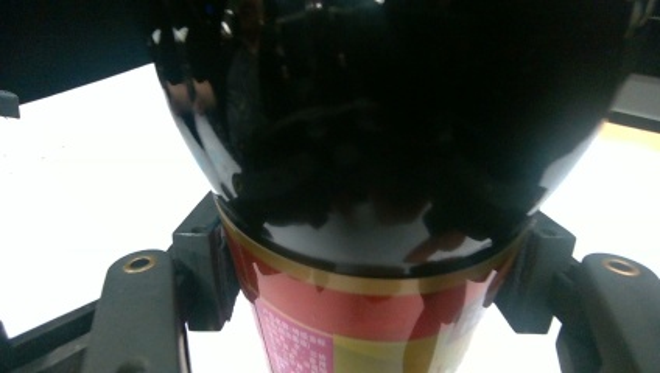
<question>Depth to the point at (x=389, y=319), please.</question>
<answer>The camera is 6.0 centimeters from the point at (x=389, y=319).</answer>
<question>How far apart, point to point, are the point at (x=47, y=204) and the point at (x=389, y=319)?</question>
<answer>Roughly 32.7 centimeters in a straight line.</answer>
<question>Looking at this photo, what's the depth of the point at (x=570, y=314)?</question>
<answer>Its depth is about 6.8 centimeters.</answer>
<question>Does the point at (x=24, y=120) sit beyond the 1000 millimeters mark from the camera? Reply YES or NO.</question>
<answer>NO</answer>
